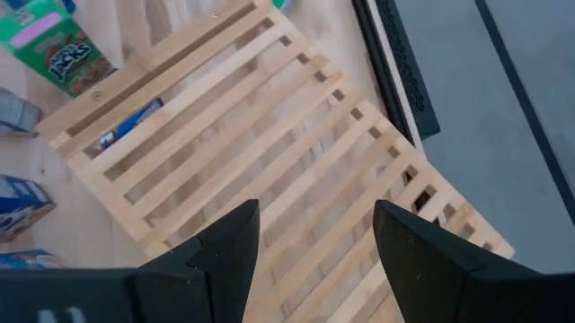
Which way is the green cereal box at (45, 39) from the fingertips, left or right, and how far? Left by 28.3 centimetres
Vertical offset of the green cereal box at (45, 39) w.r.t. gripper axis, gripper frame. Up by 7.2 centimetres
